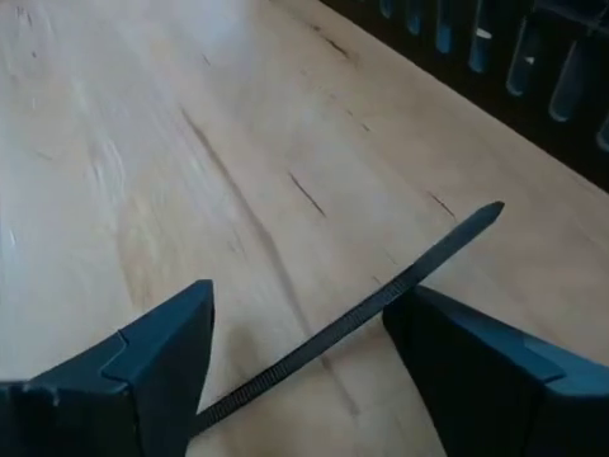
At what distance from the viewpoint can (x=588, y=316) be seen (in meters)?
0.103

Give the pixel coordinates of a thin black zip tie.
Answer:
[423,269]

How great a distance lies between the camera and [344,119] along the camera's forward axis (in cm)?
14.8

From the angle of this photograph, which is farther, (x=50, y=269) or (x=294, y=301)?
(x=50, y=269)

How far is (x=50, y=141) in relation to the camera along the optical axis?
176 mm

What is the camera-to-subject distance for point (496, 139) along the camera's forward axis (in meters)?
0.132

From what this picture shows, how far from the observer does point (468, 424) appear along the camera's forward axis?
77mm

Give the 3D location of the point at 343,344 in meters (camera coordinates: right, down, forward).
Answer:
(0.010, 0.031, 0.110)

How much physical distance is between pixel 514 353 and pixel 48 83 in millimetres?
230

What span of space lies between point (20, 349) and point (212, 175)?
3.40 inches

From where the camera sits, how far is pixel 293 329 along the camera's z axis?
0.115 m

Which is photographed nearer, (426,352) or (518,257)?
(426,352)

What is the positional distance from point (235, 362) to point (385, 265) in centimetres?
5.0

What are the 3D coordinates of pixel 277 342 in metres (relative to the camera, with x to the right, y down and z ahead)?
(-0.008, 0.031, 0.114)

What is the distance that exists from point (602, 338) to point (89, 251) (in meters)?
0.152

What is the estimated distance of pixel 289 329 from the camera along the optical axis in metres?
0.115

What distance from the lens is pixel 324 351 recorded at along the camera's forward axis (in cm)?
11.0

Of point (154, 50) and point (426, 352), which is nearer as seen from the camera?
point (426, 352)
